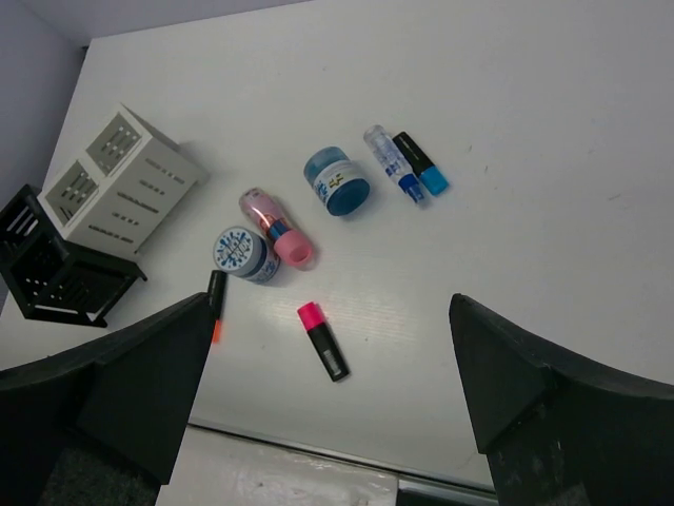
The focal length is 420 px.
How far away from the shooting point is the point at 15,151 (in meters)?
0.801

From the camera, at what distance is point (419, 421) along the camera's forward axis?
479mm

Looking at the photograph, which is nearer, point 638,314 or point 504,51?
point 638,314

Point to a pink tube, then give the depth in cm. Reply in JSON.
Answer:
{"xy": [276, 227], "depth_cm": 56.4}

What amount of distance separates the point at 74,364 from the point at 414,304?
18.01 inches

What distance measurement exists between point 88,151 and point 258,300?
332 mm

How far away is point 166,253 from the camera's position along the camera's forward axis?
26.12 inches

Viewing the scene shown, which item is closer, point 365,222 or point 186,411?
point 186,411

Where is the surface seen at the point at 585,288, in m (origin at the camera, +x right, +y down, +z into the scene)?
(0.268, 0.043, 0.460)

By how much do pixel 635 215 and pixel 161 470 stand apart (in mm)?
525

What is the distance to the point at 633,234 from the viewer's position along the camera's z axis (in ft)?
1.503

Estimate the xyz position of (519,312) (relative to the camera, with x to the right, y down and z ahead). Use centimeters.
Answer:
(20.0, 7.2, 47.5)

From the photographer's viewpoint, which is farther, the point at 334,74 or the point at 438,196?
the point at 334,74

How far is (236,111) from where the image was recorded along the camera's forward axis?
697 millimetres

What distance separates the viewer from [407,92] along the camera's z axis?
1.970 ft

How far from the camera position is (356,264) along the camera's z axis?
1.817 feet

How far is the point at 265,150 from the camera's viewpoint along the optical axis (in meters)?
0.654
